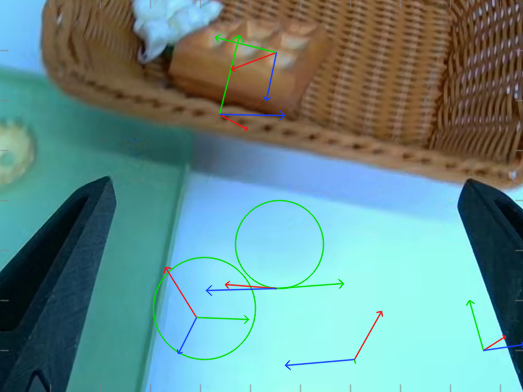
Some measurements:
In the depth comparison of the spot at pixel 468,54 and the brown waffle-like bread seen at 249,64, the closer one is the brown waffle-like bread seen at 249,64.
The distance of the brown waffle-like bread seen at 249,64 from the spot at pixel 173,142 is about 0.085 m.
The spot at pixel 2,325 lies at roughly 0.075 m from the camera.
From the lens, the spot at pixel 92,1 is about 0.269 m away.
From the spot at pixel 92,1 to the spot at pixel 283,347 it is 0.255 m.
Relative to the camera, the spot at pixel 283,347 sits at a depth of 0.316 m.
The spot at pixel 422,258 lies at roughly 0.341 m from the camera.
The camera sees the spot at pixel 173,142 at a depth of 0.328 m.
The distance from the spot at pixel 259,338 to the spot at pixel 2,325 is 0.257 m.
